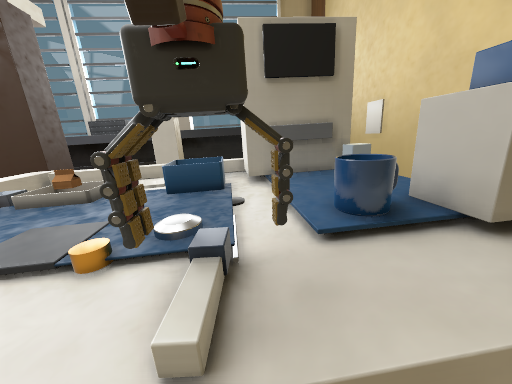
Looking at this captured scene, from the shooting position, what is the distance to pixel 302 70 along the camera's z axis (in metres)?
0.651

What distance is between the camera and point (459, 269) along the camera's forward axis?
0.771 ft

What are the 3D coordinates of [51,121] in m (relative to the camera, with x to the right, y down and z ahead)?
(-0.958, -0.330, 0.999)

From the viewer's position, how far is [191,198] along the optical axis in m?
0.532

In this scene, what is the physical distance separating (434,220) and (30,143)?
4.619ft

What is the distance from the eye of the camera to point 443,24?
1.047 metres

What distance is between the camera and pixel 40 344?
0.176 m

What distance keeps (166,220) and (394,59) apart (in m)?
1.702

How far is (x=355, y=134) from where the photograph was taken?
1853 mm

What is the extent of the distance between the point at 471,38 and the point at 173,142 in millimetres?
1486

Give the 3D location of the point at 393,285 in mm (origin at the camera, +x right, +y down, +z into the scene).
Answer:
(140, 95, 217)

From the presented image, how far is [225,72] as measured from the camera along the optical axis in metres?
0.167

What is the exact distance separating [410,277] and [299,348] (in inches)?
5.92

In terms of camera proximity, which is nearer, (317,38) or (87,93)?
(317,38)

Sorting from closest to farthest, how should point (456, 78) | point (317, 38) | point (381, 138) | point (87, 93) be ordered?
point (317, 38) < point (456, 78) < point (381, 138) < point (87, 93)

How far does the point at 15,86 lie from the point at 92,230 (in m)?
0.990

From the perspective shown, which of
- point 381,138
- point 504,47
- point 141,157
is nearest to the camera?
point 504,47

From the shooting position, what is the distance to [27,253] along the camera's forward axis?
0.299 metres

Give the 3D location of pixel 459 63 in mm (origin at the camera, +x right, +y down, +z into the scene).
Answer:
(947, -598, 992)

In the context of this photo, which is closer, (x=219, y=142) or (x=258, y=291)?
(x=258, y=291)

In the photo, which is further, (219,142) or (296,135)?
(219,142)

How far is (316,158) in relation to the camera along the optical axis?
2.417ft

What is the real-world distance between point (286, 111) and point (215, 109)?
0.557 meters
